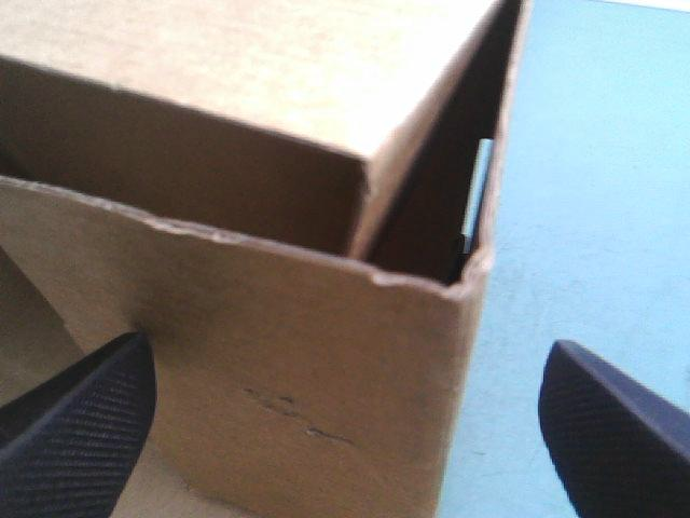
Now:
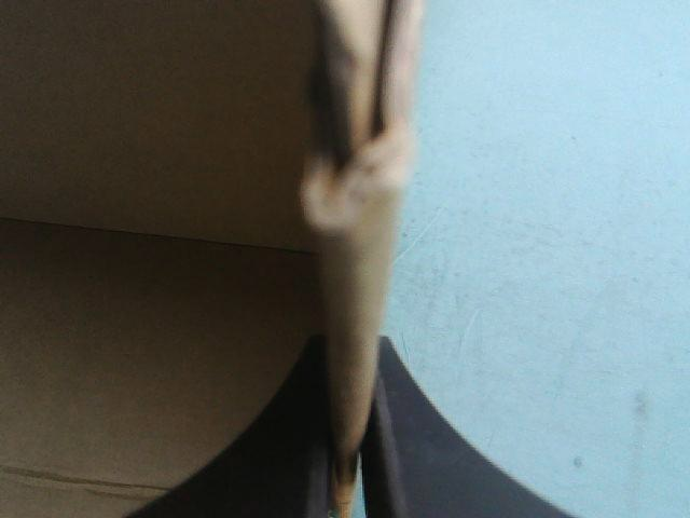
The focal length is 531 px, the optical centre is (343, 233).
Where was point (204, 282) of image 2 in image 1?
hidden
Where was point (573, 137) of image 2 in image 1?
[633, 167]
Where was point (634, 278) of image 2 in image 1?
[688, 279]
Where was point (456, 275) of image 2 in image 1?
[532, 275]
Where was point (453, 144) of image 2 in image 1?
[527, 174]
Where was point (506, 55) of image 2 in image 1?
[573, 103]
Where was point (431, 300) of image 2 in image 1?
[512, 293]
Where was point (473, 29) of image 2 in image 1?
[544, 83]
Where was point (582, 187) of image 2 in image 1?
[642, 206]
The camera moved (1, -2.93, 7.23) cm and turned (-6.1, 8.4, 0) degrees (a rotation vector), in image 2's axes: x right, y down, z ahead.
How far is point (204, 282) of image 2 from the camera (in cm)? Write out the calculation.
Match in image 1: hidden, so can't triangulate
Depth by eye ≈ 23.1 cm
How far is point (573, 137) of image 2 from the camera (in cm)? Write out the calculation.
Match in image 1: (633, 167)
Lens distortion: small
With the camera's turn undone = (633, 167) rotated by (6.1, -8.4, 0) degrees = (543, 115)
Parallax in x = 543 - 573 = -30 px
Pixels from centre = 543 - 343 = 200 px
Depth = (focal length * move right - pixels from centre * move ahead) / parallax = (531 * 1 - 200 * 7.23) / (-30) = (531 - 1446) / (-30) = -915 / (-30) = 30.5 cm
